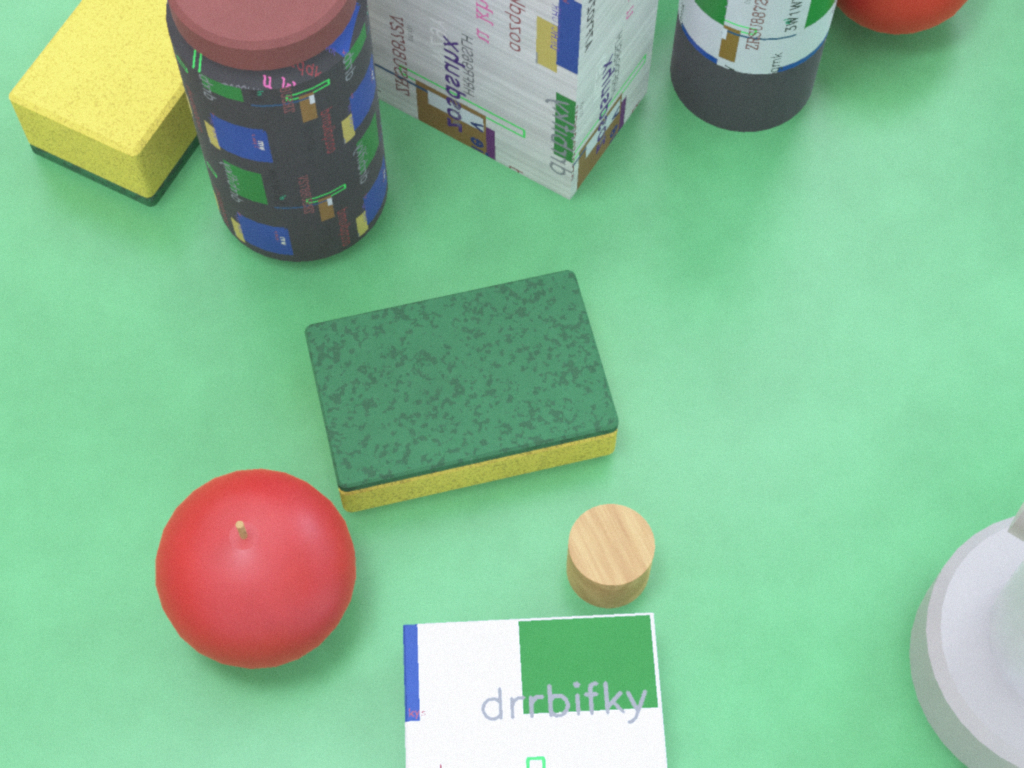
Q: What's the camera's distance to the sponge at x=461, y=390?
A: 62.8 centimeters.
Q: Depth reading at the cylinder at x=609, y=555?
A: 60.2 centimeters.
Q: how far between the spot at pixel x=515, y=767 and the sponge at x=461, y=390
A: 13.8 centimeters.
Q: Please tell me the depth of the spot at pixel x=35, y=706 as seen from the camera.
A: 60.4 centimeters.
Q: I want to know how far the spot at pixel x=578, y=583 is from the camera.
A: 61.1 centimeters.
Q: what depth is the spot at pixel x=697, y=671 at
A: 61.0 centimeters.
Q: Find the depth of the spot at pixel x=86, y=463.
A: 64.4 centimeters.
